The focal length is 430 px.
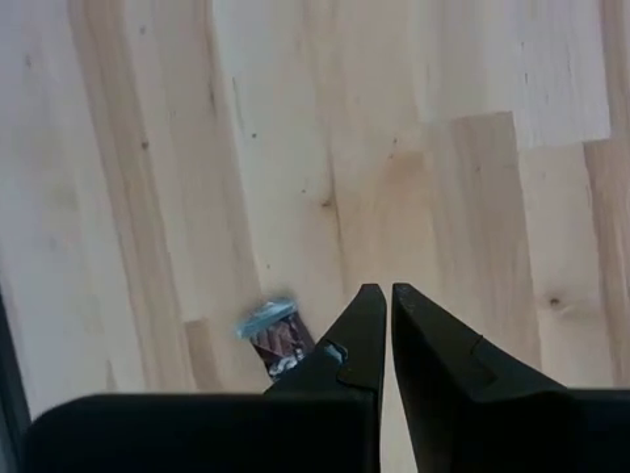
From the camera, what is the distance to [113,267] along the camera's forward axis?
23.0 centimetres

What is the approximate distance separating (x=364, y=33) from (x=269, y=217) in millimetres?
98

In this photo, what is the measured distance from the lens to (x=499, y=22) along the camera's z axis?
0.186 m

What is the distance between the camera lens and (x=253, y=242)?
0.216m

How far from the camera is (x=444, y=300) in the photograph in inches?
8.04

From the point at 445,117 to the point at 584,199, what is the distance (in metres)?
0.076

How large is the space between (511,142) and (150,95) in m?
0.176

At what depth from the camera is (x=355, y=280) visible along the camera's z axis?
0.690ft

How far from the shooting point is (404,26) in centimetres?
19.3

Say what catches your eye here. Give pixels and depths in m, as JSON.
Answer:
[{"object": "small dark wrapped candy", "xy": [276, 334], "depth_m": 0.207}]

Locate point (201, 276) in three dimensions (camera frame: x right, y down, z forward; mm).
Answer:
(-57, 20, 223)

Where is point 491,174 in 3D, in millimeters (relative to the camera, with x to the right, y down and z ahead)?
(83, -29, 194)

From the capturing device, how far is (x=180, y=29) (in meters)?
0.210

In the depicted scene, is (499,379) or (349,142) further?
(349,142)

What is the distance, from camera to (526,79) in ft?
0.612

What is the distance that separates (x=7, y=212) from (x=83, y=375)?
94 millimetres

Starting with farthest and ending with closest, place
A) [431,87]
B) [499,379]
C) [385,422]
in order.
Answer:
[385,422], [431,87], [499,379]

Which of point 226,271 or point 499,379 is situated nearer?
point 499,379
